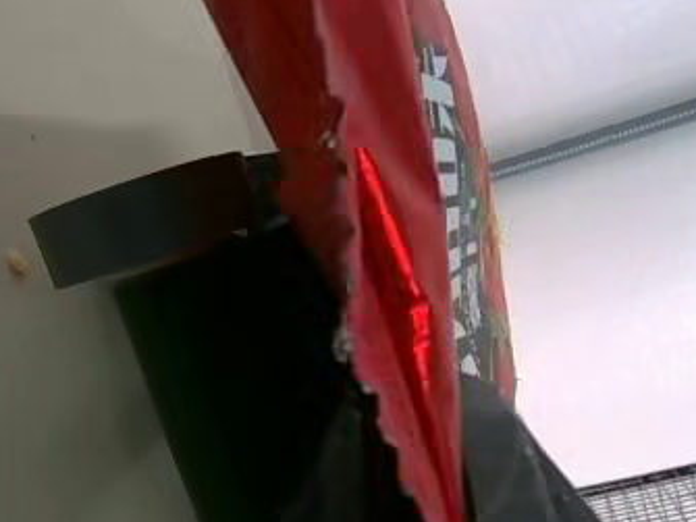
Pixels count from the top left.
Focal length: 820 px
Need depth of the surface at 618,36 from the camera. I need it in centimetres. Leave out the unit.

82.6

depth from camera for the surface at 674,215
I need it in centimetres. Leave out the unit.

84.0

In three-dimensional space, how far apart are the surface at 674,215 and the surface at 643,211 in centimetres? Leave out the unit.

3.1

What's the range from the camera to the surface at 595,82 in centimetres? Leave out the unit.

84.7

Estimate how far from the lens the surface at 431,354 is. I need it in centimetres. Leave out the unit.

7.0

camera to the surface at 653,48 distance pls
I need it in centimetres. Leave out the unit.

82.7

